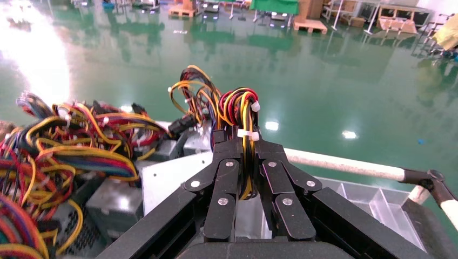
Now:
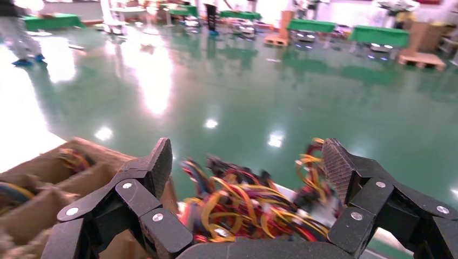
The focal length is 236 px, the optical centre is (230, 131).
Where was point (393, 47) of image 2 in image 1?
[288, 15]
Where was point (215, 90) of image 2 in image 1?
[120, 68]
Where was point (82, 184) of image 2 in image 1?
out of view
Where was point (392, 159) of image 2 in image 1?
[295, 112]
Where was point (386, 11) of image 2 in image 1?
out of view
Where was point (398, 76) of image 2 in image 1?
[295, 41]
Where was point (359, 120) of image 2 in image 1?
[267, 82]
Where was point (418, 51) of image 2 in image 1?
[308, 18]
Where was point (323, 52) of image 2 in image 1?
[230, 22]
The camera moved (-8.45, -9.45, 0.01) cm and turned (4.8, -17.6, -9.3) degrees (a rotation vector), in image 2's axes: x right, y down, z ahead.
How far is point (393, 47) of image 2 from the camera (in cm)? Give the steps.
Same point in image 1: (288, 15)
Lens distortion: small
Without the rotation = (288, 15) rotated by (-4.8, 17.6, 9.3) degrees = (389, 42)
Disparity in y = 42 - 47 = -5 px, too small to triangulate
Depth ≈ 493.1 cm
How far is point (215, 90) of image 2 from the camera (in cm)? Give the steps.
Same point in image 1: (120, 68)
Lens distortion: small
Without the rotation = (120, 68) rotated by (-4.8, 17.6, 9.3) degrees = (209, 83)
Disparity in y = 83 - 90 = -7 px, too small to triangulate
Depth ≈ 324.3 cm
